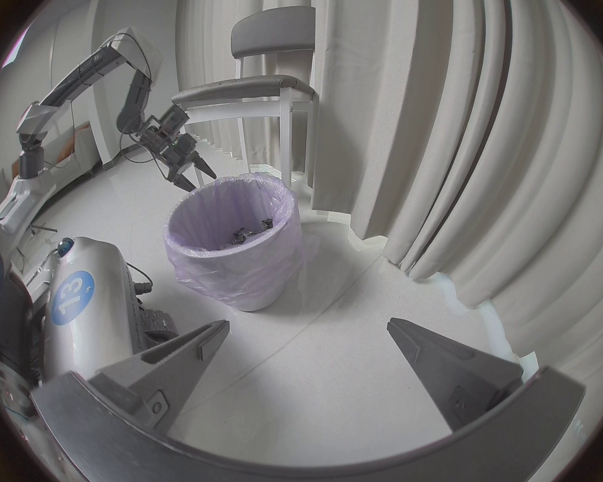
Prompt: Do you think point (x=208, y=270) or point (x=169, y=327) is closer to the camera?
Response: Point (x=208, y=270).

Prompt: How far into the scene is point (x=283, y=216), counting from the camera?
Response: 10.3 inches.

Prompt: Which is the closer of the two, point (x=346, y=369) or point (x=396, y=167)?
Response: Point (x=346, y=369).

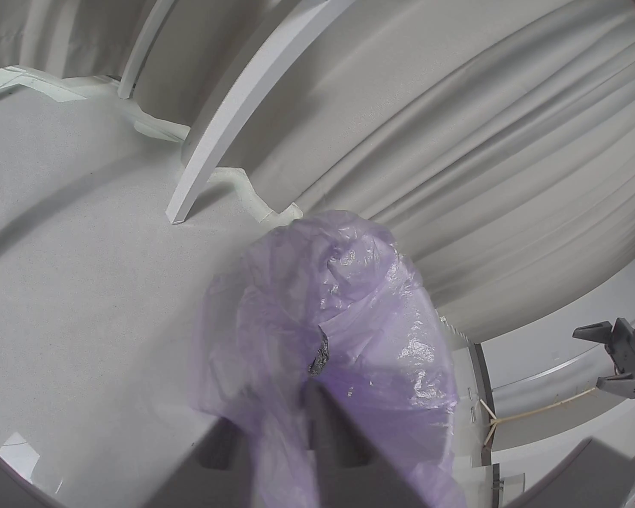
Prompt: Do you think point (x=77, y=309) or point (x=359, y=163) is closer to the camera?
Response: Point (x=77, y=309).

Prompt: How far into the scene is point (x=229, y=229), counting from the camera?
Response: 16.0 inches.

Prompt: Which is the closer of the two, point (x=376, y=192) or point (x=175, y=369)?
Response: Point (x=175, y=369).

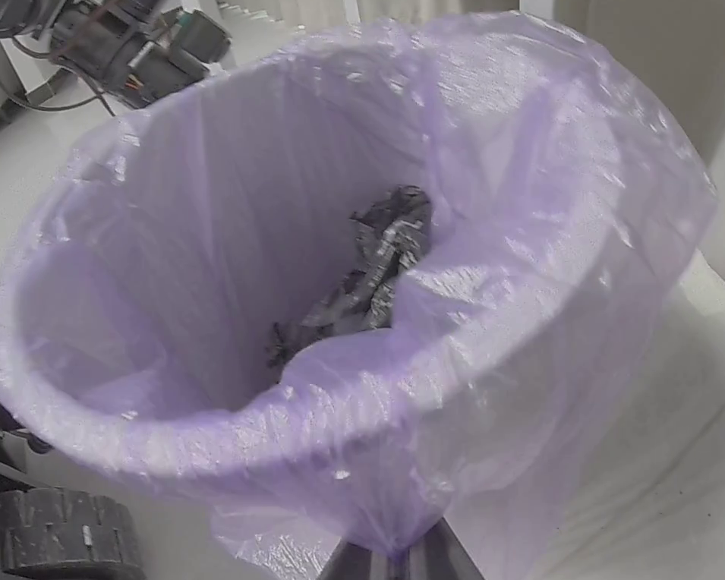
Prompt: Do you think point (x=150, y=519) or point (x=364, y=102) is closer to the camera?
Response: Point (x=364, y=102).

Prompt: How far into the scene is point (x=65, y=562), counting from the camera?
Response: 6.7 inches.

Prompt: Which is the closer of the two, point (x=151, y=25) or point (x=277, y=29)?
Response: Point (x=151, y=25).

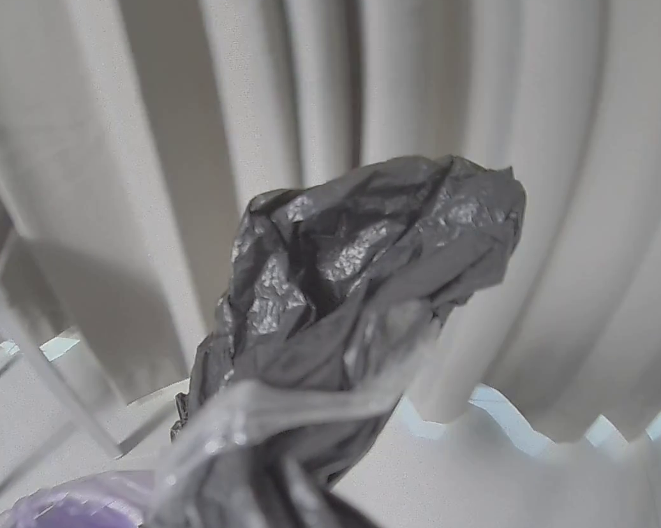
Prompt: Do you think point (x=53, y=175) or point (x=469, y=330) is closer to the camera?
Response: Point (x=53, y=175).

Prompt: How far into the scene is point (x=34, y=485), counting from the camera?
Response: 13.7 inches.

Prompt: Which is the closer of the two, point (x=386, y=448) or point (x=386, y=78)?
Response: Point (x=386, y=78).

